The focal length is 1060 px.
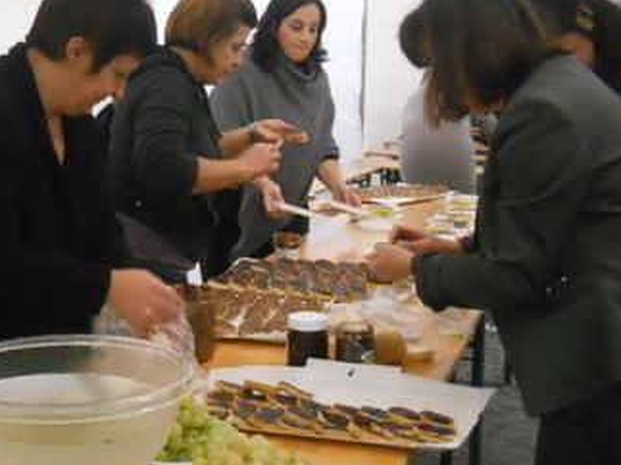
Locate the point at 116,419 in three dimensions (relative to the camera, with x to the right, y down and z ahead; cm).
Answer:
(-26, 25, 139)

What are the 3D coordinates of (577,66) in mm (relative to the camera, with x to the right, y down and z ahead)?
(465, -289, 1854)

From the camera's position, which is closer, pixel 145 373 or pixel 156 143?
pixel 145 373

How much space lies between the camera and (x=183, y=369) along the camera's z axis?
1543mm

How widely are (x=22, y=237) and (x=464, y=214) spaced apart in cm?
276

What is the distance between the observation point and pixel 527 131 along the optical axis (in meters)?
1.75

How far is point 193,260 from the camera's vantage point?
2.99 meters

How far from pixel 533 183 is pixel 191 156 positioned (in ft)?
3.99

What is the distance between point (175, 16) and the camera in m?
2.96

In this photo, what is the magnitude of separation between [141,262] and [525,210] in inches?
54.5

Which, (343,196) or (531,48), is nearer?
(531,48)

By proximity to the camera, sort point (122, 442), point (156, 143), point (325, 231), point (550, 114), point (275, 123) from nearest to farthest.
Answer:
point (122, 442), point (550, 114), point (156, 143), point (275, 123), point (325, 231)

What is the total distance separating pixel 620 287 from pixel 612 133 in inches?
10.5

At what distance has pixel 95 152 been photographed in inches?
83.3

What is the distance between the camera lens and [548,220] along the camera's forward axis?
1.77 metres

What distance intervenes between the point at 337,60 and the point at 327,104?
4.91 metres

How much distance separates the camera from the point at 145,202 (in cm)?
291

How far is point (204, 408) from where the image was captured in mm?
1830

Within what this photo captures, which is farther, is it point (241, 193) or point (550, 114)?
point (241, 193)

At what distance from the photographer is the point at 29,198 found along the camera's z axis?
1887 millimetres

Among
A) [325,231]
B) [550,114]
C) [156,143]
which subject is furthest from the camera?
[325,231]

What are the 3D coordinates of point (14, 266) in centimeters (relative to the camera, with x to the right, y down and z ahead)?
(-50, 6, 176)

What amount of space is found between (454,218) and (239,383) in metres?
2.30
